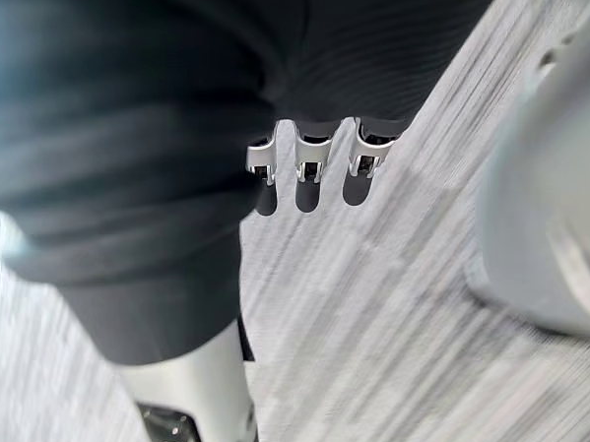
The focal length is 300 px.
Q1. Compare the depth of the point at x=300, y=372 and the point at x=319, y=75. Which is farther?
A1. That's the point at x=300, y=372.

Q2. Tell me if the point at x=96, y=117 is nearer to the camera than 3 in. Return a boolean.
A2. true

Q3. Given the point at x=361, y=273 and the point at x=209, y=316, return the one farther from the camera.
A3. The point at x=361, y=273 sits farther back.

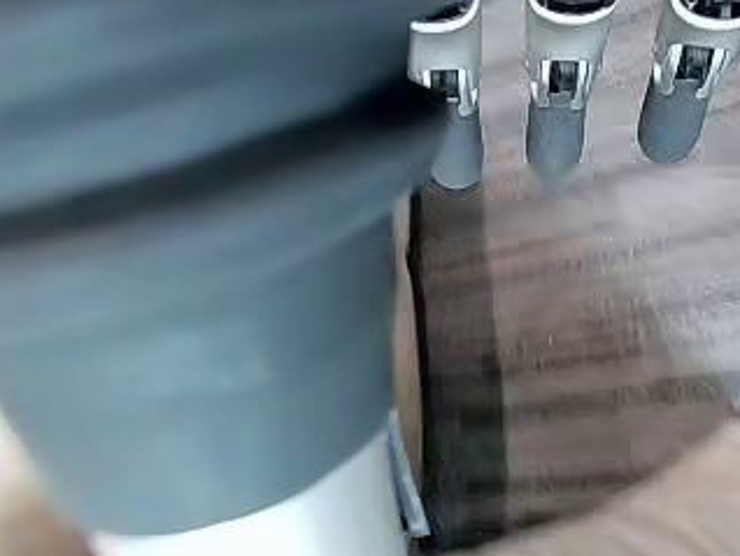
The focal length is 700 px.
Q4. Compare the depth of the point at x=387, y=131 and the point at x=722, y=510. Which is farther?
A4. That's the point at x=722, y=510.

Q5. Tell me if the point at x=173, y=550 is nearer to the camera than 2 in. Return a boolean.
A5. false

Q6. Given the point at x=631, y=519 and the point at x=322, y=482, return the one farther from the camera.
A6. The point at x=631, y=519 sits farther back.

